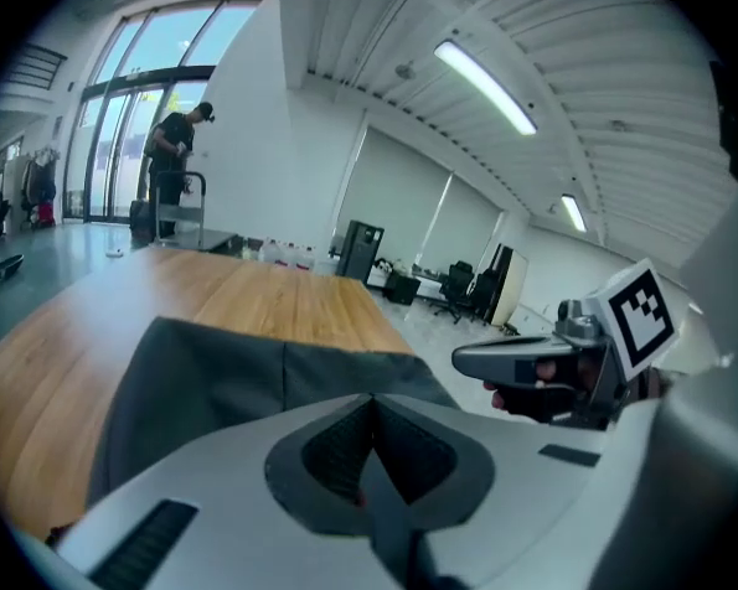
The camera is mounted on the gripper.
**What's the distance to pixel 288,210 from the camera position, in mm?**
2437

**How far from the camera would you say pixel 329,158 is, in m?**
2.31

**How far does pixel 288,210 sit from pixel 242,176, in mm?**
816

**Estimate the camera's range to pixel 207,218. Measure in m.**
2.09

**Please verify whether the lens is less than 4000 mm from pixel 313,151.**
Yep

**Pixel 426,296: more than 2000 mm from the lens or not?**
Yep

